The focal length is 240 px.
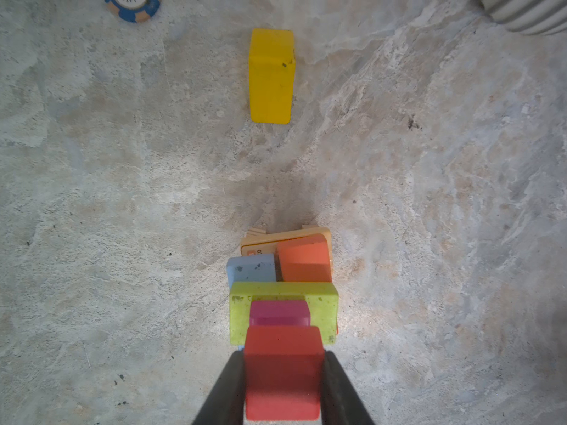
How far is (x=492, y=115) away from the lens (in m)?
0.195

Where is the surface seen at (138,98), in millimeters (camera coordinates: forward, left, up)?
(177, 106, 77)

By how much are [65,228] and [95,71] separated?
0.370 ft

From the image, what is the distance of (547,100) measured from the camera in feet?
0.644

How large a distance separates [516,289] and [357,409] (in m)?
0.254

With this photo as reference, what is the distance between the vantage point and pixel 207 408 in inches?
2.40

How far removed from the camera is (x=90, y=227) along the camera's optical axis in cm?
18.7

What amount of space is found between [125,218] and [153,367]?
12.9 cm

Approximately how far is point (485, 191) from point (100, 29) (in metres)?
0.315

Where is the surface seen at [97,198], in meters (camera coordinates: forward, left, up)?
(0.184, 0.145, 0.010)

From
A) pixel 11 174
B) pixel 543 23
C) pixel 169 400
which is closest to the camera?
pixel 543 23

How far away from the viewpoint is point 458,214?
0.675 ft

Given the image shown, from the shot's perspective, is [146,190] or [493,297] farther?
[493,297]

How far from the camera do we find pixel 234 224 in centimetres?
19.4

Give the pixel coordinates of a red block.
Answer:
(282, 383)

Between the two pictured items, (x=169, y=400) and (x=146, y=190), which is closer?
(x=146, y=190)

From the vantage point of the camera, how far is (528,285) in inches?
8.67

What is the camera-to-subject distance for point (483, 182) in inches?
7.99
